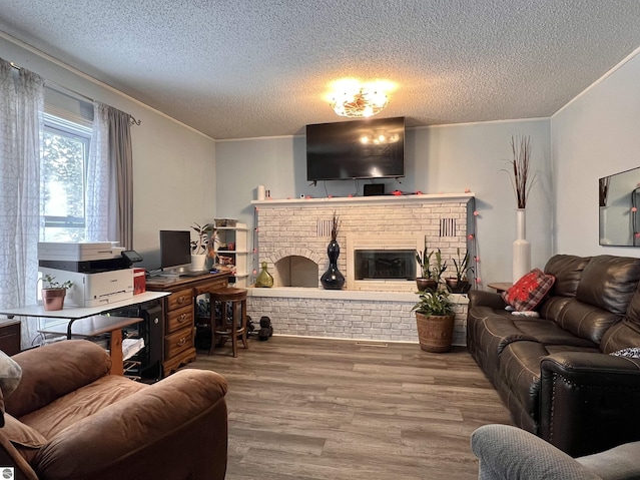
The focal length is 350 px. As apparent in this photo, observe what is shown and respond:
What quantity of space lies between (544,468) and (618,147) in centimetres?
289

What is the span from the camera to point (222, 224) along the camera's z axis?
175 inches

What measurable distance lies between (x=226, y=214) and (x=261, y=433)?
10.7 ft

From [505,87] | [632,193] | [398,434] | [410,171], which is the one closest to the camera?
[398,434]

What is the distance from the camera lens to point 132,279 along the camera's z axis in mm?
2591

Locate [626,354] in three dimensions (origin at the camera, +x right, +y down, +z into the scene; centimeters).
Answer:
(146, 54, 165)

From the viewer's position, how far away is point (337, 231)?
14.3ft

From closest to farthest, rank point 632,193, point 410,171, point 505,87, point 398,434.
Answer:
point 398,434
point 632,193
point 505,87
point 410,171

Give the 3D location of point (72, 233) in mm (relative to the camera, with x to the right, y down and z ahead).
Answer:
(-1958, -48, 2759)

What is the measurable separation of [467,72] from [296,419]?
289 cm

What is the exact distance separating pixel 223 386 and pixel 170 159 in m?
3.16

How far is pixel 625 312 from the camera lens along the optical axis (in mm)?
2179

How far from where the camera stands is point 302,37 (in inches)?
89.8

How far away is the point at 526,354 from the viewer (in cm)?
205

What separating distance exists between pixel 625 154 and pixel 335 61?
2.31 m

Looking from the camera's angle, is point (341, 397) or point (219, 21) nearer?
point (219, 21)

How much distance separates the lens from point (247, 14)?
203cm

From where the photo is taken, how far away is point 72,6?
195 cm

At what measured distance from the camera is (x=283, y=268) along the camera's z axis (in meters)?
4.76

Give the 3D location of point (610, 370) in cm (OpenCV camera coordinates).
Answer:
(119, 53, 143)

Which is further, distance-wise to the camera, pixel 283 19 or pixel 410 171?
pixel 410 171

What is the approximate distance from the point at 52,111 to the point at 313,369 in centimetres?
291

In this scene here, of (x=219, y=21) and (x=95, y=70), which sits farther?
(x=95, y=70)
